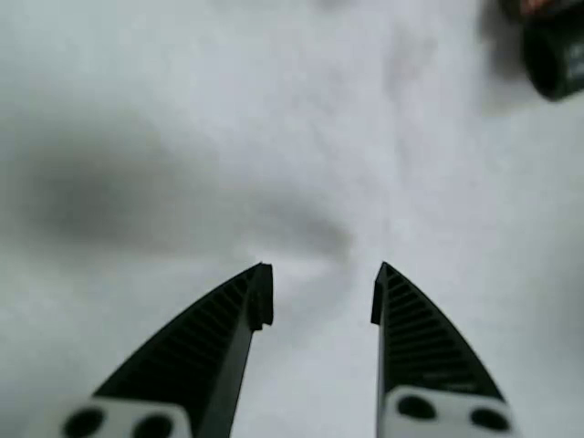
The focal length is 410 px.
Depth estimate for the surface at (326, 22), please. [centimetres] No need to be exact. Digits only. 11
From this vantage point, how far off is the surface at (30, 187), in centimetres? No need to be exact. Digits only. 12
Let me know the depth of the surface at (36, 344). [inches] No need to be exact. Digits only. 6
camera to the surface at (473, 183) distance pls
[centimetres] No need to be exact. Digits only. 14
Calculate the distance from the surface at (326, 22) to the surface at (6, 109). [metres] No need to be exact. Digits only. 0.09
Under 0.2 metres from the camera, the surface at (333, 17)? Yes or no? Yes
